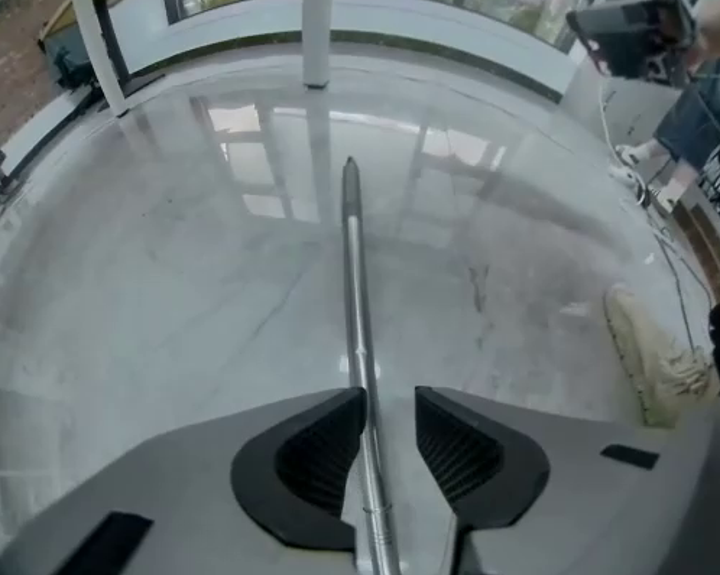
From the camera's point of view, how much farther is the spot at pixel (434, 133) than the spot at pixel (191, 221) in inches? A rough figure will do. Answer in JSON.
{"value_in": 5}
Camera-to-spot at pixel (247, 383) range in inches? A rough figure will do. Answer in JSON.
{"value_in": 6}
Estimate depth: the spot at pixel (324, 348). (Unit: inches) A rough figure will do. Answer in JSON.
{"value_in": 6}
